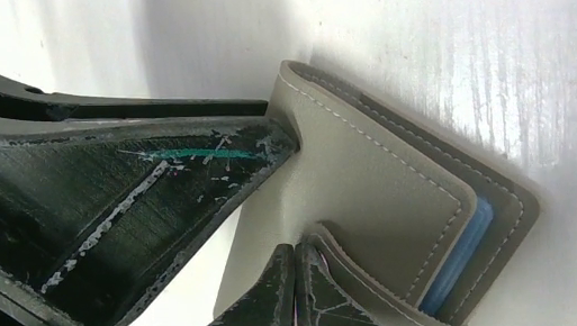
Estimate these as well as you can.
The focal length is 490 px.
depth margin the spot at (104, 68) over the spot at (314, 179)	8.2 cm
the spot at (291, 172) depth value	14.8 cm
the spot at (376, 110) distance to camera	13.2 cm
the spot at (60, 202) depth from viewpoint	12.9 cm
